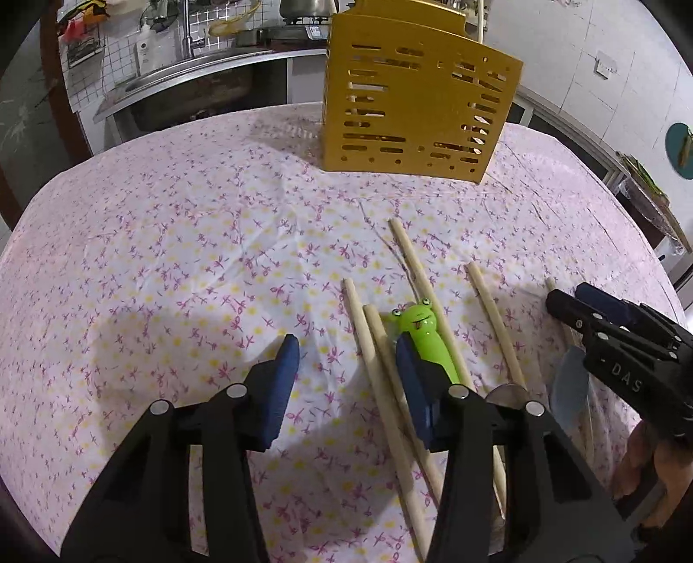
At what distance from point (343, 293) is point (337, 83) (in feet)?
0.468

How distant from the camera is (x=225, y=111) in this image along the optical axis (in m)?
0.722

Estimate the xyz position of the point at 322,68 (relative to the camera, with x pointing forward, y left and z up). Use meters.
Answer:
(0.773, 0.086, 0.770)

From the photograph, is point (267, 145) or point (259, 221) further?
point (267, 145)

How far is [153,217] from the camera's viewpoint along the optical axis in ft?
0.533

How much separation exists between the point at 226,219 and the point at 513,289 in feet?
0.652

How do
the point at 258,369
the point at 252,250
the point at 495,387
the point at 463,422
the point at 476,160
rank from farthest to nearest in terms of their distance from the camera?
1. the point at 476,160
2. the point at 252,250
3. the point at 495,387
4. the point at 258,369
5. the point at 463,422

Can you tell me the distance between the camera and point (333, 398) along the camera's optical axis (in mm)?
111

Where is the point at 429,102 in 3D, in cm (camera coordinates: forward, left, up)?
(16.4, -6.3, 13.1)

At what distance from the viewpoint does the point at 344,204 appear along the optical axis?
0.602 feet

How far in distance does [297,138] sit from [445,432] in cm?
26.0

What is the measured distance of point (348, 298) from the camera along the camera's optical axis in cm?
14.1

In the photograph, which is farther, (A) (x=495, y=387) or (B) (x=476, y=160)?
(B) (x=476, y=160)

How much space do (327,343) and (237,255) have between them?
7.5cm

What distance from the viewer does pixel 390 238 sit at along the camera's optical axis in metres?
0.169

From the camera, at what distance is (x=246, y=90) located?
2.312 ft

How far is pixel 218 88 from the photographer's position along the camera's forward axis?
0.630m

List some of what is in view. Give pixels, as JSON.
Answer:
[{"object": "steel sink", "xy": [155, 79]}, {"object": "tap", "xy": [186, 32]}]
